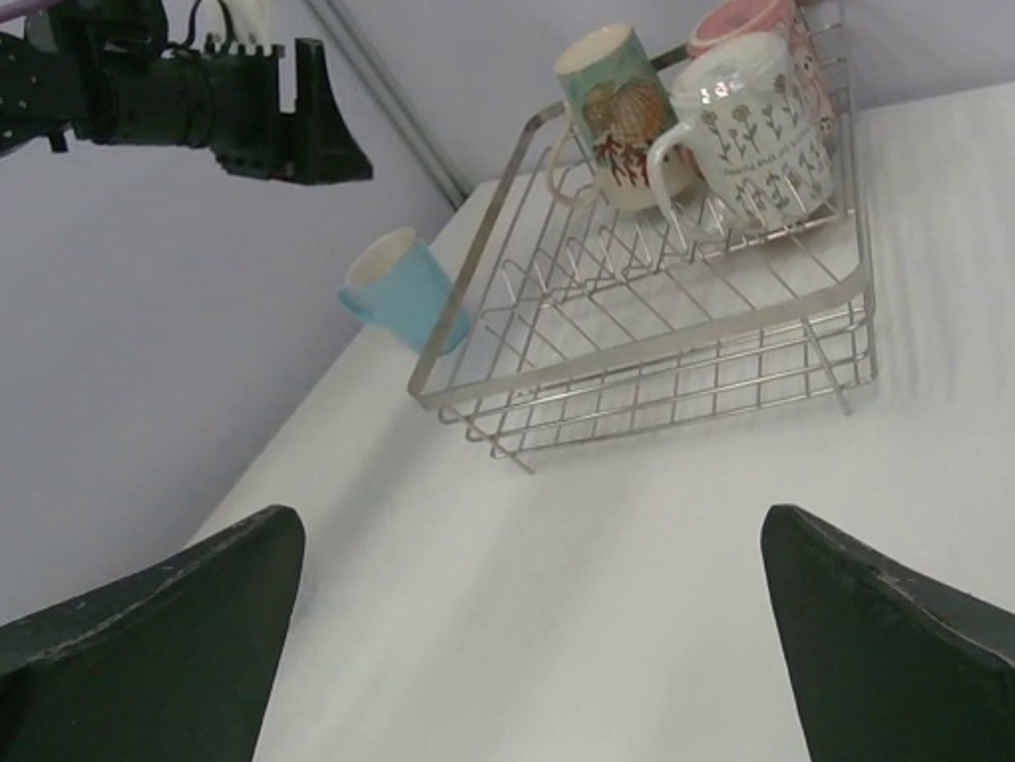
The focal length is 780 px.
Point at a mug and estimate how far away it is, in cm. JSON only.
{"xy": [617, 102], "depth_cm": 65.6}
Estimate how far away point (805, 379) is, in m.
0.507
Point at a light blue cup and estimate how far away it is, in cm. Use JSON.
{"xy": [397, 291], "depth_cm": 72.6}
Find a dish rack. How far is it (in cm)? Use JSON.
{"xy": [621, 325], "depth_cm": 63.2}
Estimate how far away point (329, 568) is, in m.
0.643
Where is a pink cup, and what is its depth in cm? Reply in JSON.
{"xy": [759, 8], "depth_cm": 58.8}
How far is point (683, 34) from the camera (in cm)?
73.3
